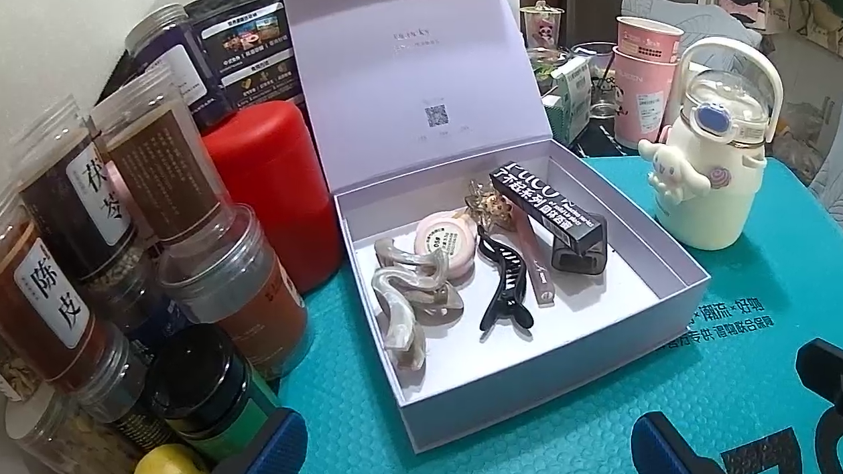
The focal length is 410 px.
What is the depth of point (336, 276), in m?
0.353
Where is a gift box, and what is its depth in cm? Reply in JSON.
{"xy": [417, 75], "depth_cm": 33.9}
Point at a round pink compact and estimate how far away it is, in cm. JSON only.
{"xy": [450, 230], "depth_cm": 32.5}
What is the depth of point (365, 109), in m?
0.333
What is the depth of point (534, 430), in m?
0.245
